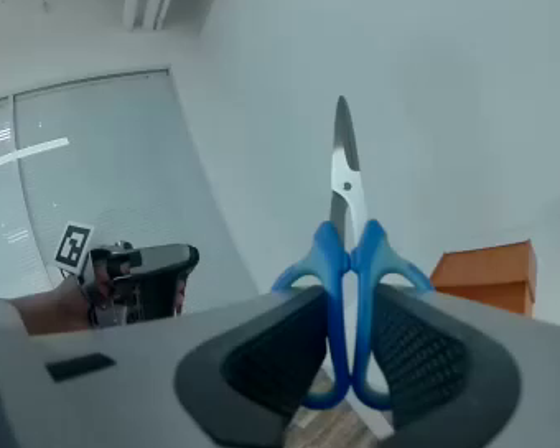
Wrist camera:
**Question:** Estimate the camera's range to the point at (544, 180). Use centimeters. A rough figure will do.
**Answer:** 43cm

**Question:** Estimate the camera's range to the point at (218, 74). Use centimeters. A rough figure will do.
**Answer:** 155cm

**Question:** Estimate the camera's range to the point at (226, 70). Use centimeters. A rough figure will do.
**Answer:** 145cm

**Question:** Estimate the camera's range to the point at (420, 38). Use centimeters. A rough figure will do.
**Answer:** 52cm

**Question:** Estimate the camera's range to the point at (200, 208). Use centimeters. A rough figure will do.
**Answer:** 152cm

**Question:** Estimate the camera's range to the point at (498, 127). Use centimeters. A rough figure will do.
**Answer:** 47cm

